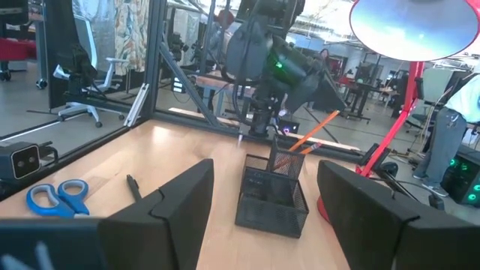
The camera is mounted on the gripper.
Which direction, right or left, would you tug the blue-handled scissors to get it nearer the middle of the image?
Right
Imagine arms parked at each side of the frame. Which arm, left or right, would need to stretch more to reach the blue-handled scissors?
Right
